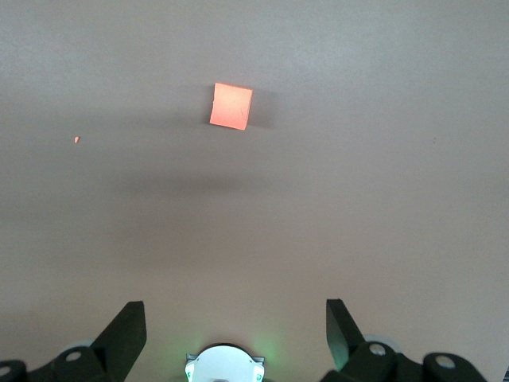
Query: Can you see the orange block? True or false?
Result: true
